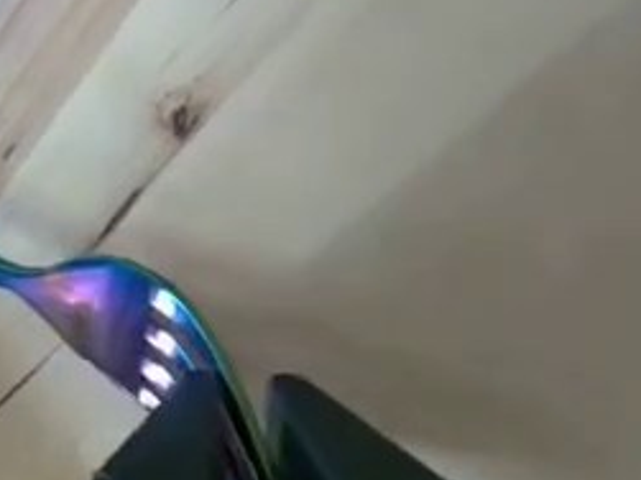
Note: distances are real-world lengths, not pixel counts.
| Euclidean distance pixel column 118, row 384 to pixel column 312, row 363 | 0.037 metres. |
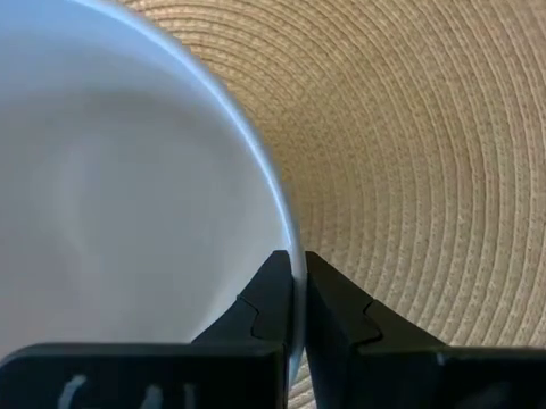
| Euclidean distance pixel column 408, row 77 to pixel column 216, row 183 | 0.080 metres. |
